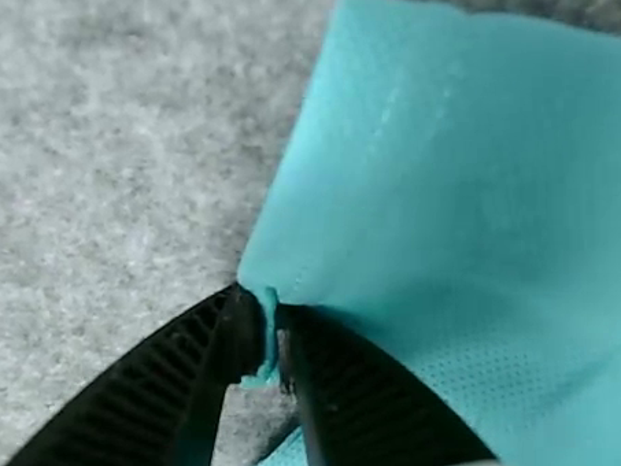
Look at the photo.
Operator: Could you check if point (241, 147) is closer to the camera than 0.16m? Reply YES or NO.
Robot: YES
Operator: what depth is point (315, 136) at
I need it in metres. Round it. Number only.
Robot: 0.10
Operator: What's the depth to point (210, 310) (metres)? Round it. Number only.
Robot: 0.12
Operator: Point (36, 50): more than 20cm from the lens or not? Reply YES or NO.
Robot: NO
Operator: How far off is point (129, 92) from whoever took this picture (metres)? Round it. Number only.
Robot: 0.10
